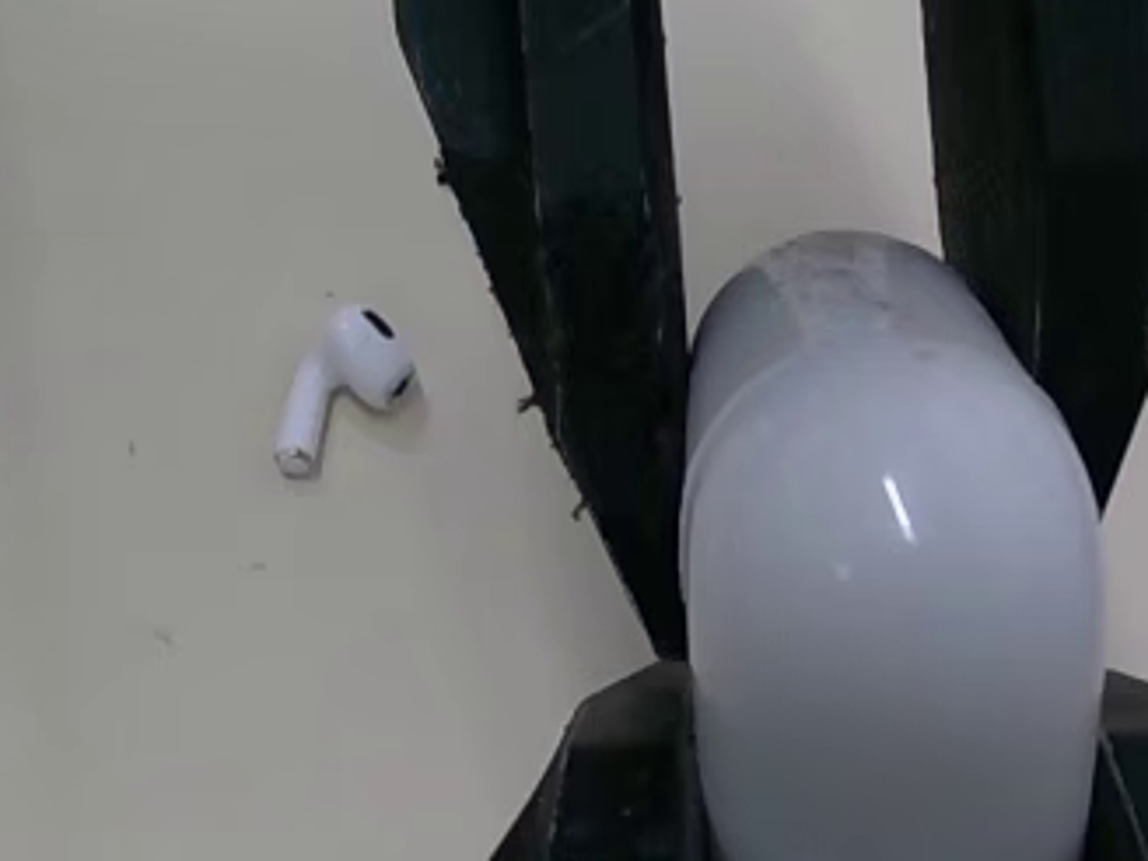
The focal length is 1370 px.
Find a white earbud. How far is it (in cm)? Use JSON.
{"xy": [358, 358], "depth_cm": 23.7}
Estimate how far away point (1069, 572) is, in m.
0.070
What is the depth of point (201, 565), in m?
0.219
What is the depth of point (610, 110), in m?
0.085
